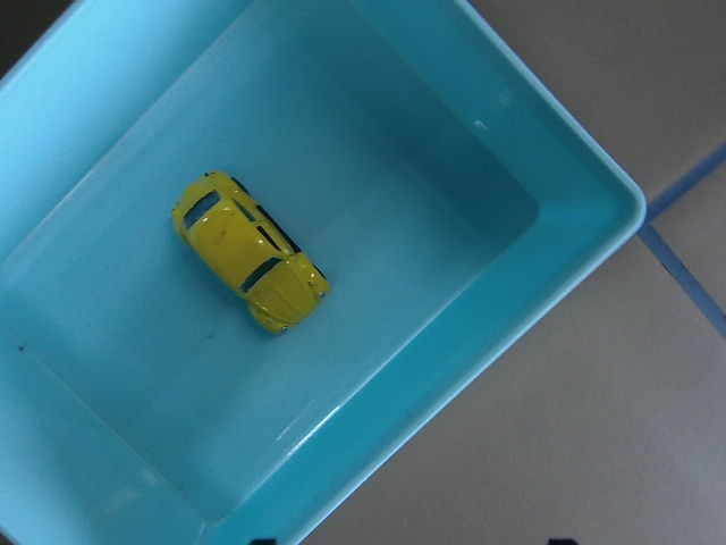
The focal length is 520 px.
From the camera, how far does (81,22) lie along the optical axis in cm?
22.7

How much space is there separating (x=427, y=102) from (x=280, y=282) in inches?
5.64

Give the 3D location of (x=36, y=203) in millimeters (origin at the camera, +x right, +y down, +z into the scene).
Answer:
(-198, -40, 316)

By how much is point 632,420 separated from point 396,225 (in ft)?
0.665

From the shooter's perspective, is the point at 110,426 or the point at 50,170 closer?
the point at 50,170

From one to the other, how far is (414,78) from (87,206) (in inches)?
8.73

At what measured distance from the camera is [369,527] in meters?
0.354

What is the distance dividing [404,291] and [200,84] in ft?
0.598

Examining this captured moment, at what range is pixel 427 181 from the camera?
33.1 cm

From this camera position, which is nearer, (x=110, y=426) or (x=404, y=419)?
(x=404, y=419)

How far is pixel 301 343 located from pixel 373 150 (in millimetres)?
132

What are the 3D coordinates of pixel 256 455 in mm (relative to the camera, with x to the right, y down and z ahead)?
(-71, 123, 348)

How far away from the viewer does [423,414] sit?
243 millimetres

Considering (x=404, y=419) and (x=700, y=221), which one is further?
(x=700, y=221)

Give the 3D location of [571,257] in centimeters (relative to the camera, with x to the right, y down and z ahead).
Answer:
(10.1, -0.7, 25.5)

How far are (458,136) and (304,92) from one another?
0.100m

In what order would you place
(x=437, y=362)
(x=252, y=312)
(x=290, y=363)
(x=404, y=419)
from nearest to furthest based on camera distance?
(x=404, y=419)
(x=437, y=362)
(x=252, y=312)
(x=290, y=363)

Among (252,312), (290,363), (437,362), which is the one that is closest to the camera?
(437,362)

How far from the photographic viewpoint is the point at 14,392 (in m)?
0.309

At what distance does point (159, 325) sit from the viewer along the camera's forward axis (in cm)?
34.1

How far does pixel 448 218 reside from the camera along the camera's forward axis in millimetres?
333

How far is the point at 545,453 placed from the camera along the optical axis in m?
0.349

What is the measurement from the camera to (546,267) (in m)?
0.270
